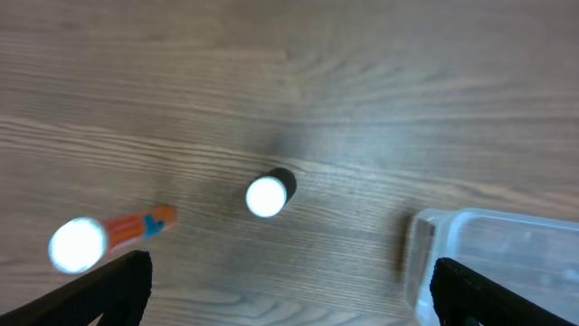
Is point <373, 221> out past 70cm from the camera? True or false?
False.
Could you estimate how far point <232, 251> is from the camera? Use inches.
Approx. 13.0in.
